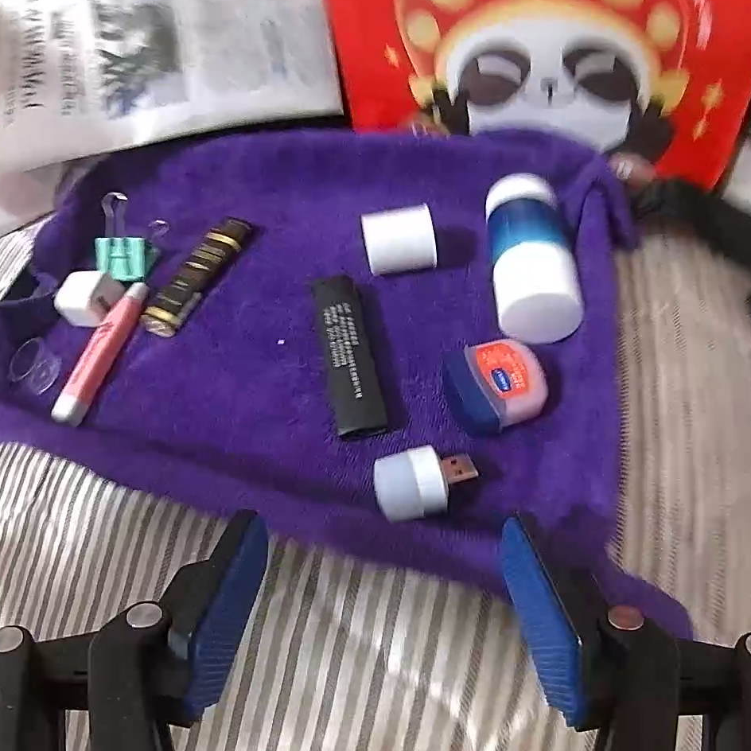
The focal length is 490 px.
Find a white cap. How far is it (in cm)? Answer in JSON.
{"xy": [398, 240], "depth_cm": 21.5}
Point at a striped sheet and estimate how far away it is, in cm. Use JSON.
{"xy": [381, 739], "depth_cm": 13.9}
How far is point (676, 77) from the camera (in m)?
0.175
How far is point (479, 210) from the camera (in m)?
0.244
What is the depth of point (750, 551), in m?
0.151
